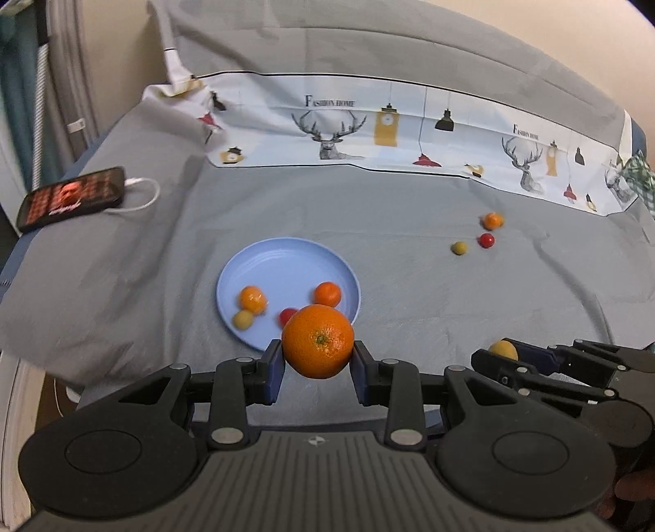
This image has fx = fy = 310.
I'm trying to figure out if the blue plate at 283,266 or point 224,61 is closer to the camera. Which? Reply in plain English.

Looks like the blue plate at 283,266.

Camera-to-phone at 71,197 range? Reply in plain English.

Its depth is about 10.6 in.

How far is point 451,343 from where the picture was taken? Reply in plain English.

Close to 15.8 in.

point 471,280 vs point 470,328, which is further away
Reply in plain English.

My answer is point 471,280.

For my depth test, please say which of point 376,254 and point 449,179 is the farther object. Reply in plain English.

That would be point 449,179.

